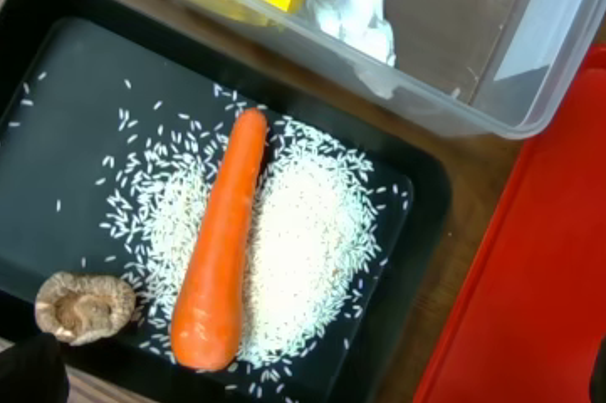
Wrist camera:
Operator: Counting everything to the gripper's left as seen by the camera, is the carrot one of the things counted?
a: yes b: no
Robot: a
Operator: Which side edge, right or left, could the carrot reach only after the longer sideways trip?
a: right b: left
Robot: a
